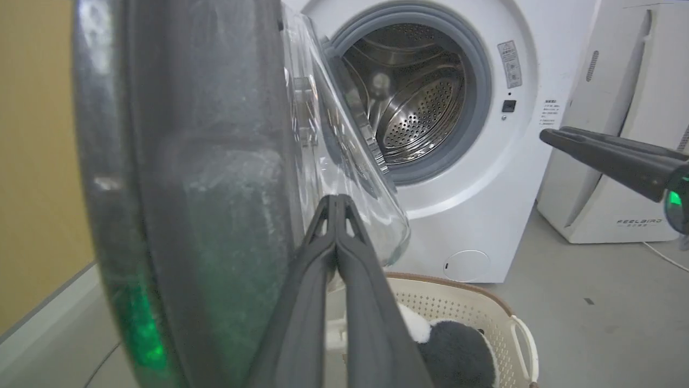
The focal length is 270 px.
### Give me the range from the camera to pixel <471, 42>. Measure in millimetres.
438 mm

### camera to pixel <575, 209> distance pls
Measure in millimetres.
810 mm

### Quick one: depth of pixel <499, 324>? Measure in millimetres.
490 mm

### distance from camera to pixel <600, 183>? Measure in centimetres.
72.4 cm

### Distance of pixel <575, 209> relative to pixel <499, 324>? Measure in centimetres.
57.4 cm

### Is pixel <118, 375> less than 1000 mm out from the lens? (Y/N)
Y

